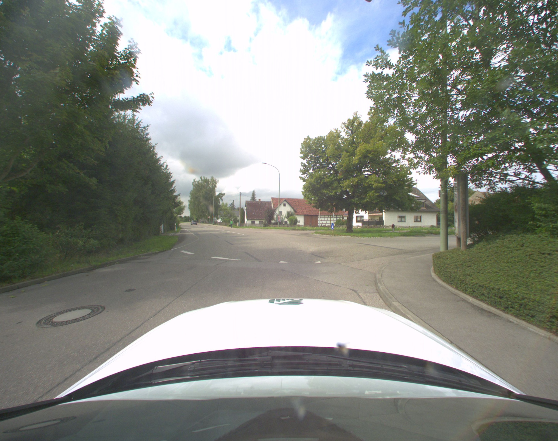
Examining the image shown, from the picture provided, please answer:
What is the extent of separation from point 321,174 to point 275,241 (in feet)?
27.6

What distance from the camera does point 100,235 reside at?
860cm

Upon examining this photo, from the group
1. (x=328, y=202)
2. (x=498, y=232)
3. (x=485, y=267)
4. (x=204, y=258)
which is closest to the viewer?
(x=485, y=267)

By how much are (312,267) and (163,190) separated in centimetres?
1284

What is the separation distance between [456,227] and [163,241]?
17.9m

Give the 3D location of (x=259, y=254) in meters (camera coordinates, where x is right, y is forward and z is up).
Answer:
(-1.02, 9.10, -1.51)

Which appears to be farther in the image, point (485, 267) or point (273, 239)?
point (273, 239)

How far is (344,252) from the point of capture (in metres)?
9.43

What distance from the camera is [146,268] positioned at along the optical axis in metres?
6.80

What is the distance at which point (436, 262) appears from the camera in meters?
4.47

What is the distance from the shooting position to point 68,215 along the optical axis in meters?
8.40

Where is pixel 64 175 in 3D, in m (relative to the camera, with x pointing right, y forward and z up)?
(-7.92, 7.57, 1.56)

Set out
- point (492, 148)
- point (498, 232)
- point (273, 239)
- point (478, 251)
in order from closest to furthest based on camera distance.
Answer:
point (492, 148) < point (478, 251) < point (498, 232) < point (273, 239)

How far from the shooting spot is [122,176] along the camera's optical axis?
9.39 m

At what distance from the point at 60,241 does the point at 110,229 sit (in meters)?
2.44

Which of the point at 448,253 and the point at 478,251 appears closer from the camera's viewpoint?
the point at 478,251

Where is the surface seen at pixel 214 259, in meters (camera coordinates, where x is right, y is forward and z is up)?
(-2.71, 8.29, -1.56)

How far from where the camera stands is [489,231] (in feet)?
17.3

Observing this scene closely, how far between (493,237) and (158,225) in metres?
22.9

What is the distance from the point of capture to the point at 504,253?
3500 millimetres

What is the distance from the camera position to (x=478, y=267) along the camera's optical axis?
361 centimetres

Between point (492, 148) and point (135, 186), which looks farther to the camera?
point (135, 186)

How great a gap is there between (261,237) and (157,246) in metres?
7.74
